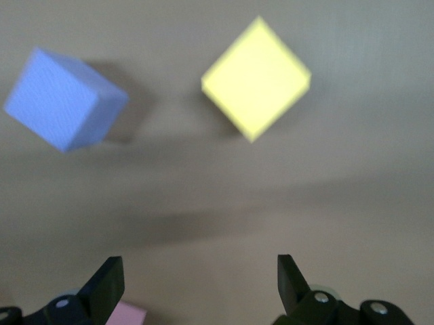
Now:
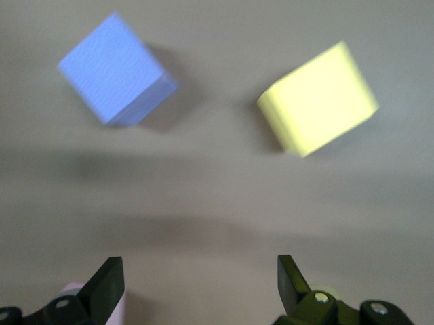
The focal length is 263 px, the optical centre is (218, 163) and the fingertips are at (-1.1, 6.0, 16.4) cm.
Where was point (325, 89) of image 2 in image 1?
[255, 70]
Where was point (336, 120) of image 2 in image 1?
[273, 96]
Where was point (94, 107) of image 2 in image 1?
[47, 140]
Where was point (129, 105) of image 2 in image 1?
[79, 130]
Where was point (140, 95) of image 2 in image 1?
[86, 119]
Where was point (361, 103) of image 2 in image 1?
[293, 74]
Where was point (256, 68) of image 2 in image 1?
[197, 57]
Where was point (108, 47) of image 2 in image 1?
[41, 82]
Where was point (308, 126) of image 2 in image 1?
[248, 110]
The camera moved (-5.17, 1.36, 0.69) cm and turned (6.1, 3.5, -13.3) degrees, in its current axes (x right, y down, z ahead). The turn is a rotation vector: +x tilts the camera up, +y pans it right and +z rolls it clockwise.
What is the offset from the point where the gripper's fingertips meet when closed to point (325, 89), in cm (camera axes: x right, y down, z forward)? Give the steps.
Match in image 1: (255, 70)
Lens distortion: small
Corrected for the turn = (255, 70) rotated by (-6.1, -3.5, 13.3) degrees = (254, 110)
Shift in x = 254 − 325 = -71 px
Pixels from centre = 254 − 218 = 36 px
Depth = (focal length × move right − pixels from centre × move ahead) ÷ shift = (263 × (-5.17) − 36 × 0.69) ÷ (-71) = (-1359.71 − 24.84) ÷ (-71) = -1384.55 ÷ (-71) = 19.5 cm
Right of the camera = (x − centre x) × depth ÷ focal length = (325 − 218) × 19.5 ÷ 263 = 7.9 cm
Down from the camera = (y − centre y) × depth ÷ focal length = (89 − 163) × 19.5 ÷ 263 = -5.5 cm
From the fingertips = (right, down, depth) − fingertips = (7.9, -5.5, 19.5) − (-1.1, 6.0, 16.4) = (9.0, -11.5, 3.1) cm
Between the fingers? no
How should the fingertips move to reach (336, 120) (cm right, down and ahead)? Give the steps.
Match in image 1: (273, 96)
Lens distortion: small
Corrected for the turn = (273, 96) rotated by (-6.1, -3.5, 13.3) degrees = (266, 138)
Shift in x = 266 − 336 = -70 px
Pixels from centre = 266 − 218 = 48 px
Depth = (focal length × move right − pixels from centre × move ahead) ÷ shift = (263 × (-5.17) − 48 × 0.69) ÷ (-70) = (-1359.71 − 33.12) ÷ (-70) = -1392.83 ÷ (-70) = 19.9 cm
Right of the camera = (x − centre x) × depth ÷ focal length = (336 − 218) × 19.9 ÷ 263 = 8.9 cm
Down from the camera = (y − centre y) × depth ÷ focal length = (120 − 163) × 19.9 ÷ 263 = -3.3 cm
From the fingertips = (right, down, depth) − fingertips = (8.9, -3.3, 19.9) − (-1.1, 6.0, 16.4) = (10.0, -9.3, 3.5) cm
Between the fingers? no
